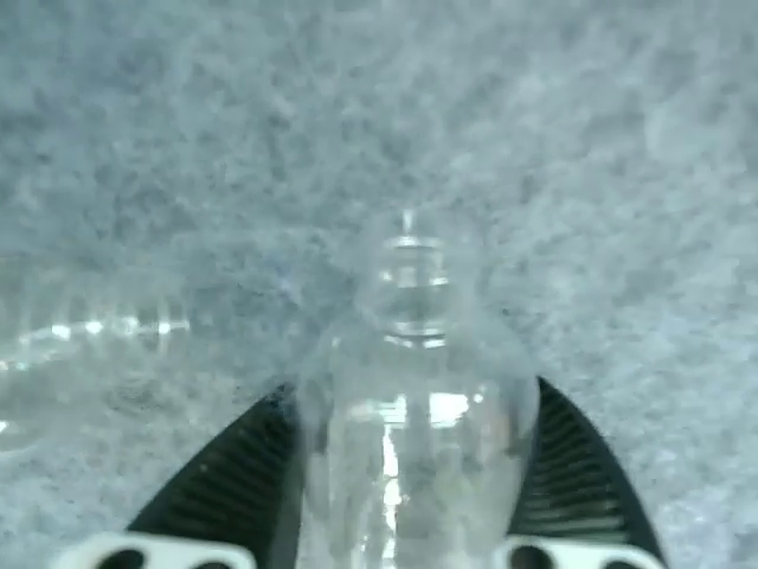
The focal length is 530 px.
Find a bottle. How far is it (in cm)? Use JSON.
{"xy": [435, 449], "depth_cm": 10.3}
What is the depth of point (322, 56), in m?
0.089
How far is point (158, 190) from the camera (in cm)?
10.1
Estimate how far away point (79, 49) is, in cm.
9.0
